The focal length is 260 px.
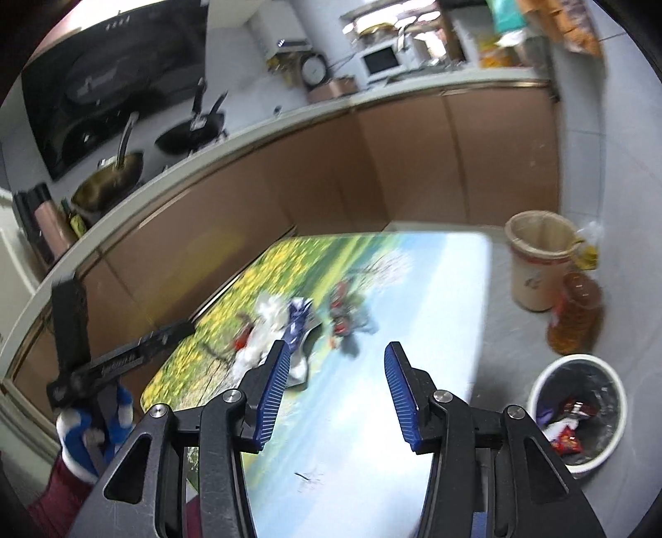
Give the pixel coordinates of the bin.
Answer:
[579,414]

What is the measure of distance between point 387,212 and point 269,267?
35.67 inches

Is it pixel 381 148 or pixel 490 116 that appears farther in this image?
pixel 381 148

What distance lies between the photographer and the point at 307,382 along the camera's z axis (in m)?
0.32

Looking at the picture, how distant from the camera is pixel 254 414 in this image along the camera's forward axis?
71mm

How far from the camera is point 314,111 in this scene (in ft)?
2.74

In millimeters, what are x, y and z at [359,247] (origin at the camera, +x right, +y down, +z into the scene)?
(49, -72, 540)

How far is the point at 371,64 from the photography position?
46.17 inches

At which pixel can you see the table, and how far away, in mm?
(435, 331), 312 mm

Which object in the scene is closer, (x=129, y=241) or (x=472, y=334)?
(x=472, y=334)

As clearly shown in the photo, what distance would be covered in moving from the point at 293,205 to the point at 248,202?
0.611 feet

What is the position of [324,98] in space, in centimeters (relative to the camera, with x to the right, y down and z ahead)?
(-7.9, -112.1, 126.8)

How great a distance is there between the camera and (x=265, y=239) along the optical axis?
31.56 inches

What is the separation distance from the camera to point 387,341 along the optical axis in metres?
0.33

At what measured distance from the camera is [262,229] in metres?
0.79

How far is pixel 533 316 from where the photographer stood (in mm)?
694

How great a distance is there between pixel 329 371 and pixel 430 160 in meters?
1.02

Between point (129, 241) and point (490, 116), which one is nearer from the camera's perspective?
point (129, 241)

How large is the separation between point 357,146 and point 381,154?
0.12 m
